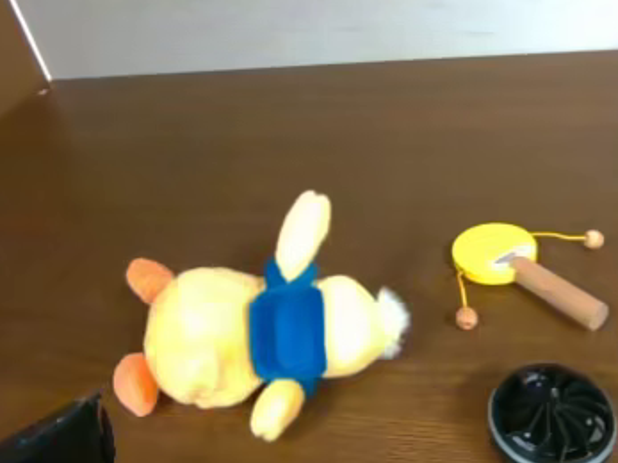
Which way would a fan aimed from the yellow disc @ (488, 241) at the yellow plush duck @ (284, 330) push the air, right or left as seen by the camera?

left

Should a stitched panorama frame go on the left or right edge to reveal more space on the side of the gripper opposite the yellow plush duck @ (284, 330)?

right

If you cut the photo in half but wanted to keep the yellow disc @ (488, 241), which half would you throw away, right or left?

left

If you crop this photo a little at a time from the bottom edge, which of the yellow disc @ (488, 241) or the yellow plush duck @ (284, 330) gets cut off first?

the yellow plush duck

